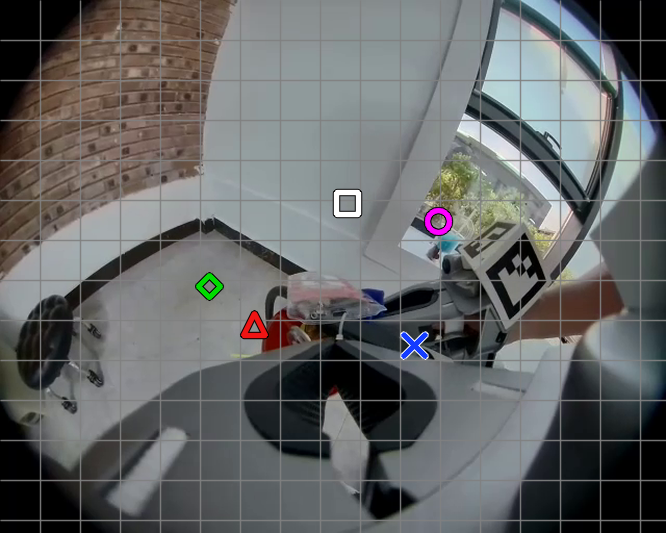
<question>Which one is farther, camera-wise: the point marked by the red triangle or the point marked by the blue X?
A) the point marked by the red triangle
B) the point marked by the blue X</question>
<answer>A) the point marked by the red triangle</answer>
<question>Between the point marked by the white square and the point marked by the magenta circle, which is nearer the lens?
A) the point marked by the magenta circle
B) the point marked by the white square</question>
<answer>B) the point marked by the white square</answer>
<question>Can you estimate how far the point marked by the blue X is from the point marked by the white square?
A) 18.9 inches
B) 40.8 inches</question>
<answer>A) 18.9 inches</answer>
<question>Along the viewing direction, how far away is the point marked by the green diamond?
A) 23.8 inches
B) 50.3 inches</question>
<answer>A) 23.8 inches</answer>
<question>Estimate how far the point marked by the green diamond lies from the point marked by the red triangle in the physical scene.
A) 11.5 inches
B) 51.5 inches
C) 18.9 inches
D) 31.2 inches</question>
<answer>A) 11.5 inches</answer>
